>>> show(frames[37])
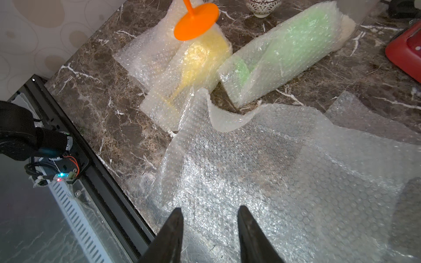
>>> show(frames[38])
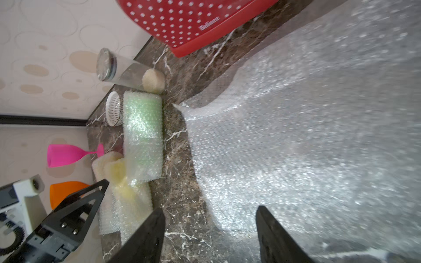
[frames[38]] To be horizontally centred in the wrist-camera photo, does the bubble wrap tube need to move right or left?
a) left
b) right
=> b
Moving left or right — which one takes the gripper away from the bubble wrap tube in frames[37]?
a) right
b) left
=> b
